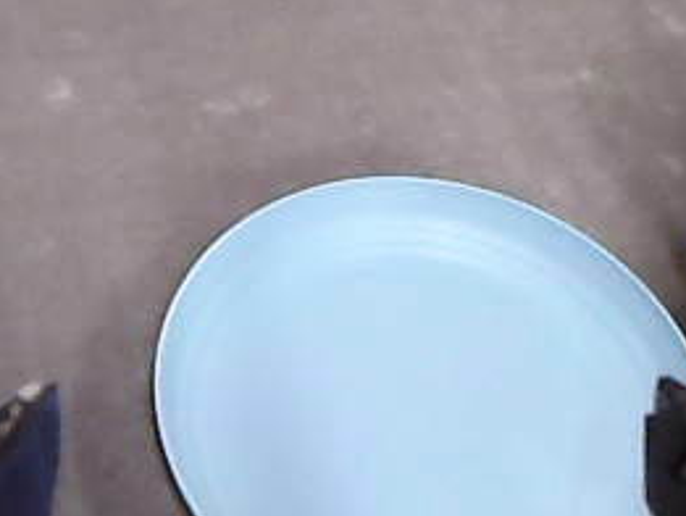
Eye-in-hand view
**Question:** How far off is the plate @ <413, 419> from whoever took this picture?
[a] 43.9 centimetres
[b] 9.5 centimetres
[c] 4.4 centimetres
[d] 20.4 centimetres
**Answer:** [a] 43.9 centimetres

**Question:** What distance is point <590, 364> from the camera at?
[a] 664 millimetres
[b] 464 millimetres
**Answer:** [b] 464 millimetres

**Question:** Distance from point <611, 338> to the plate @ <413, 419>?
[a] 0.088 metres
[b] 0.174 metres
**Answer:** [a] 0.088 metres

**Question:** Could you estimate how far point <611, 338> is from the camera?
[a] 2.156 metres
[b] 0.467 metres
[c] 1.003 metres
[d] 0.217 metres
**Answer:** [b] 0.467 metres

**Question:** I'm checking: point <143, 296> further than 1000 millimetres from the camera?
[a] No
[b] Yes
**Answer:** [a] No

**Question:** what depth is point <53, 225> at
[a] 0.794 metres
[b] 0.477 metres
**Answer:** [b] 0.477 metres

